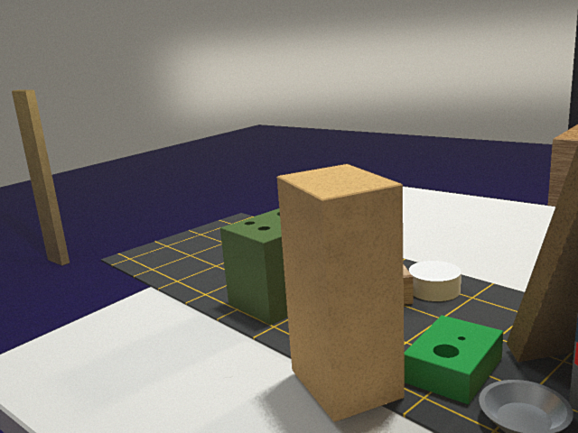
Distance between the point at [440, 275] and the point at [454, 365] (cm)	15.3cm
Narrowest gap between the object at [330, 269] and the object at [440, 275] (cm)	10.9cm
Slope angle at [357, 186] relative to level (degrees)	0 deg
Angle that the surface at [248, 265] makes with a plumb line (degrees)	0 deg
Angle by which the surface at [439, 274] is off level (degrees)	0 deg
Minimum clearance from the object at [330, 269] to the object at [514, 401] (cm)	4.9cm
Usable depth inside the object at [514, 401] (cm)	1.0cm
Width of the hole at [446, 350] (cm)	1.8cm
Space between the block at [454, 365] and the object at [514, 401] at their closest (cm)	0.8cm
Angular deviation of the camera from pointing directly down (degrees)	72 deg
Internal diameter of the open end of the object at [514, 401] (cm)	4.8cm
